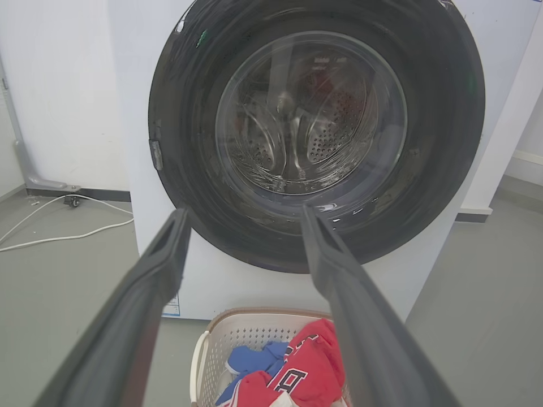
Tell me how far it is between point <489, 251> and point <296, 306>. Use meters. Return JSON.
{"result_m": 0.891}
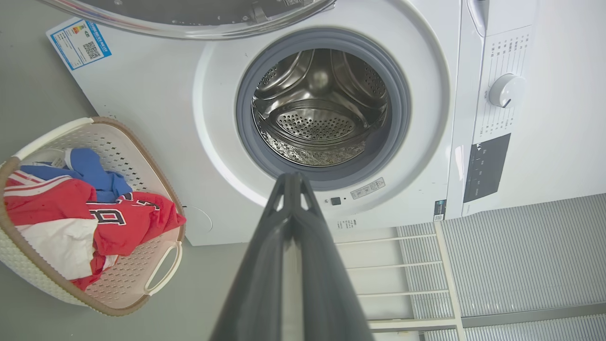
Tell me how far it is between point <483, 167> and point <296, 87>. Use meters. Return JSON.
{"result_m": 0.428}
